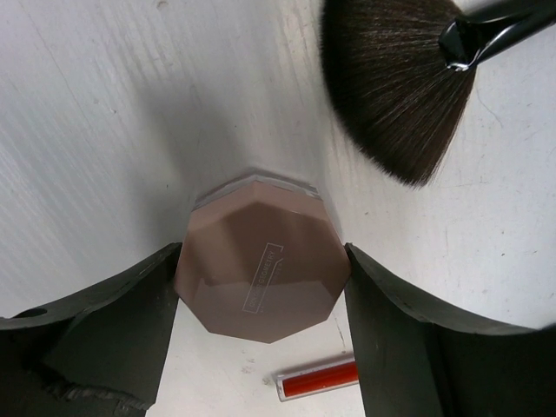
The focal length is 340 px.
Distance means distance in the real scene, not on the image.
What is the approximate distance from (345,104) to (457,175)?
64mm

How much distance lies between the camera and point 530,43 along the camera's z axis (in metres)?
0.124

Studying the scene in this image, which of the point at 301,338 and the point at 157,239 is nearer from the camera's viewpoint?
the point at 157,239

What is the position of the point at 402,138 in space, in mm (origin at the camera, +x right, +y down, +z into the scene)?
(44, -27, 120)

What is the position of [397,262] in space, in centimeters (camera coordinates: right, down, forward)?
(5.8, 2.4, 16.6)

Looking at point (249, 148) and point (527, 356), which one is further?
point (249, 148)

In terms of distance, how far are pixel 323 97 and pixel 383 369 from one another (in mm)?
93

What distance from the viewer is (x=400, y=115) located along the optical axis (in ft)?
0.388

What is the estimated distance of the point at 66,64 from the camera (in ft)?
0.371

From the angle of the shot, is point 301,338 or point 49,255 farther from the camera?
point 301,338

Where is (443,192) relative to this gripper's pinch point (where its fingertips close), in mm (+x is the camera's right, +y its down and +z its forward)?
(80, -26, 1)

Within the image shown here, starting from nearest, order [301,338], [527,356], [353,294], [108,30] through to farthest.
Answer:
[527,356]
[108,30]
[353,294]
[301,338]

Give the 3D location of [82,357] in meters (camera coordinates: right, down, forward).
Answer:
(-0.041, 0.030, 0.071)

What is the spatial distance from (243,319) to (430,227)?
95mm

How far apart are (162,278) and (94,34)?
0.084 metres

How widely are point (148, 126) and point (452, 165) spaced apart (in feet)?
0.408

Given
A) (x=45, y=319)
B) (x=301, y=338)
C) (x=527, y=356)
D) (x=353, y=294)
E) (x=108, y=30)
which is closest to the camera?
(x=527, y=356)

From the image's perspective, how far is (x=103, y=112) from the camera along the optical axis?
12.1 cm

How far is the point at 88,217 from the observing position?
0.139 meters

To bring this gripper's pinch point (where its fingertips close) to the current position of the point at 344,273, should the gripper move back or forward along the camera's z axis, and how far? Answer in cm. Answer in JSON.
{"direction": "back", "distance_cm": 2.2}

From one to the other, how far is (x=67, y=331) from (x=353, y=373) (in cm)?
16.3

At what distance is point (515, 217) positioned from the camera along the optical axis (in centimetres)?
16.1

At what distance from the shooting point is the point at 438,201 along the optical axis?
152mm

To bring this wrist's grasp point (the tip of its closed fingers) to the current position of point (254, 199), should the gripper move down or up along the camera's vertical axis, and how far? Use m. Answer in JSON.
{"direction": "up", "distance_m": 0.021}

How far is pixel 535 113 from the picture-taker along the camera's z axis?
0.451 feet

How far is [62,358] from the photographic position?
0.213 ft

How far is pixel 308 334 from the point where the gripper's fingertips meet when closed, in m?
0.063
